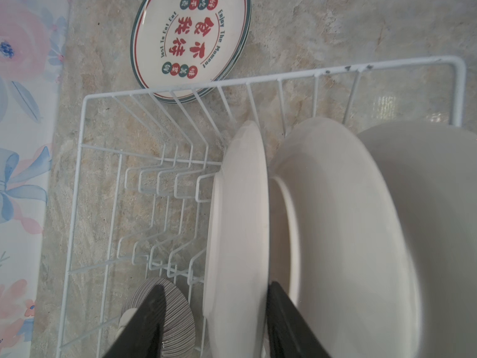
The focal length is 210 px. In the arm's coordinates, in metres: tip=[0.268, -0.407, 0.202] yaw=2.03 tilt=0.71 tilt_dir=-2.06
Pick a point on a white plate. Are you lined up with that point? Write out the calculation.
White plate: pixel (236, 280)
Going straight down, the gripper lands at: (277, 232)
Offset right in the picture: about 0.010 m (measured in the arm's xy plane; from this camera angle, the point appears left of the landing spot)
Offset up in the picture: about 0.006 m (measured in the arm's xy plane; from this camera angle, the point appears below the landing spot)
Picture right, in the arm's axes = (cos(yaw), sin(yaw)) = (cos(2.03), sin(2.03)) = (-0.443, 0.896)
Picture up, in the arm's axes = (-sin(yaw), cos(yaw)) = (-0.896, -0.443)
Move = offset right * picture right + offset up * picture up = 0.010 * (-0.443, 0.896) + 0.006 * (-0.896, -0.443) = (-0.010, 0.006) m
Target = tip + move = (0.268, -0.407) + (-0.010, 0.006) = (0.258, -0.401) m
Length of the move = sqrt((-0.010)^2 + 0.006^2) = 0.012 m
Lined up (within 0.02 m)? 0.012 < 0.02, so yes
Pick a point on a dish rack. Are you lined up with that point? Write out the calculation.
Dish rack: pixel (167, 174)
Going straight down, the gripper lands at: (277, 232)
Offset right in the picture: about -0.167 m
Offset up in the picture: about 0.076 m
Picture right, in the arm's axes = (cos(yaw), sin(yaw)) = (cos(2.03), sin(2.03)) = (-0.443, 0.896)
Picture up, in the arm's axes = (-sin(yaw), cos(yaw)) = (-0.896, -0.443)
Move = offset right * picture right + offset up * picture up = -0.167 * (-0.443, 0.896) + 0.076 * (-0.896, -0.443) = (0.006, -0.183) m
Target = tip + move = (0.268, -0.407) + (0.006, -0.183) = (0.274, -0.590) m
Length of the move = sqrt(0.006^2 + (-0.183)^2) = 0.183 m
Lined up (within 0.02 m)? 0.183 >= 0.02, so no
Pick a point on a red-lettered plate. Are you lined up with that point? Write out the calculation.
Red-lettered plate: pixel (192, 20)
Going straight down, the gripper lands at: (277, 232)
Offset right in the picture: about -0.110 m
Offset up in the picture: about 0.288 m
Picture right, in the arm's axes = (cos(yaw), sin(yaw)) = (cos(2.03), sin(2.03)) = (-0.443, 0.896)
Picture up, in the arm's axes = (-sin(yaw), cos(yaw)) = (-0.896, -0.443)
Move = offset right * picture right + offset up * picture up = -0.110 * (-0.443, 0.896) + 0.288 * (-0.896, -0.443) = (-0.209, -0.226) m
Target = tip + move = (0.268, -0.407) + (-0.209, -0.226) = (0.059, -0.633) m
Length of the move = sqrt((-0.209)^2 + (-0.226)^2) = 0.308 m
Lined up (within 0.02 m)? 0.308 >= 0.02, so no
